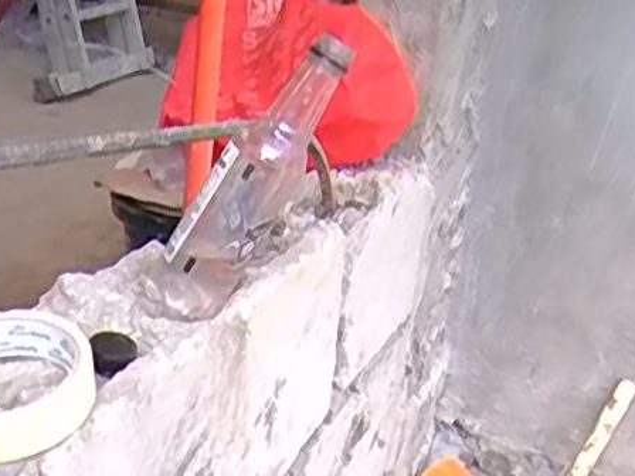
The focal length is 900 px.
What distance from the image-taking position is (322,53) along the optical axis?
585 millimetres

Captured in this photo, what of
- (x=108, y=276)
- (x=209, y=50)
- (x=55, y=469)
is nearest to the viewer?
(x=55, y=469)

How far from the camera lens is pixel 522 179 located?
130.8cm

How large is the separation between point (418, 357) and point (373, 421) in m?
0.195

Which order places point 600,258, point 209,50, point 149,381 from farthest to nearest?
point 600,258
point 209,50
point 149,381

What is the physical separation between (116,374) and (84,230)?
4.362ft

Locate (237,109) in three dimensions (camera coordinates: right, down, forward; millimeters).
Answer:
(-90, -143, 1005)

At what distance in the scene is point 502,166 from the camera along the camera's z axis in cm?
129.9

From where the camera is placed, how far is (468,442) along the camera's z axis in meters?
1.437

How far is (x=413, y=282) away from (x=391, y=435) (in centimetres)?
21.4

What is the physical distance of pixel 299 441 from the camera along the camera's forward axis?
0.777m

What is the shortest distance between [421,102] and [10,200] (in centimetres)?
106.4

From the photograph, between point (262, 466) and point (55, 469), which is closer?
point (55, 469)

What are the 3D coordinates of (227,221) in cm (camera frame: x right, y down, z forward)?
(-6.5, -1.2, 64.6)

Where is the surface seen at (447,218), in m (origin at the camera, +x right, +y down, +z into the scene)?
(0.176, -0.026, 1.232)

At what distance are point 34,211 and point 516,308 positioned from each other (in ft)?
3.232

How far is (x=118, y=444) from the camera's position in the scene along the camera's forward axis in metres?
0.488

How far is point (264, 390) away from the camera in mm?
673

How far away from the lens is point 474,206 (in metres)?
1.319

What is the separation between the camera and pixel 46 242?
179.0 cm

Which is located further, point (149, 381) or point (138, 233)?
point (138, 233)

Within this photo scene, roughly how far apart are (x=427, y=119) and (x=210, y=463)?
57.6 cm
